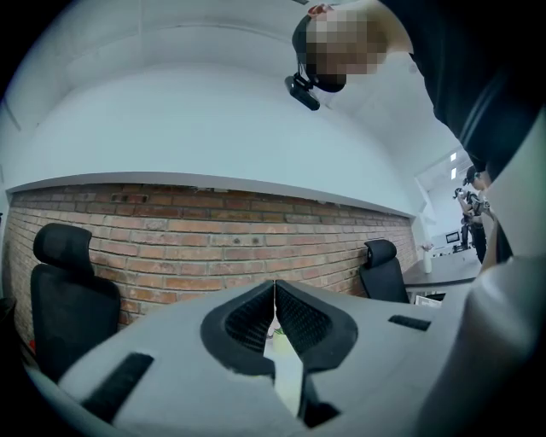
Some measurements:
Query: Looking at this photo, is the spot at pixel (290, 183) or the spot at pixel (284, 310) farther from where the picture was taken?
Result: the spot at pixel (290, 183)
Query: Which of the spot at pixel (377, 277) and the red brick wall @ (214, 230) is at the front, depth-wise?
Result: the red brick wall @ (214, 230)
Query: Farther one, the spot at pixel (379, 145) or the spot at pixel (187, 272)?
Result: the spot at pixel (379, 145)
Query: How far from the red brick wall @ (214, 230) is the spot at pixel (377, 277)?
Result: around 988mm
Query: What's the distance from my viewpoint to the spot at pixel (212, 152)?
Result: around 492mm
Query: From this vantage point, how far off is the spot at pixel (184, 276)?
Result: around 429mm
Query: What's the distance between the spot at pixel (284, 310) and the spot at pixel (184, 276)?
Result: around 521mm
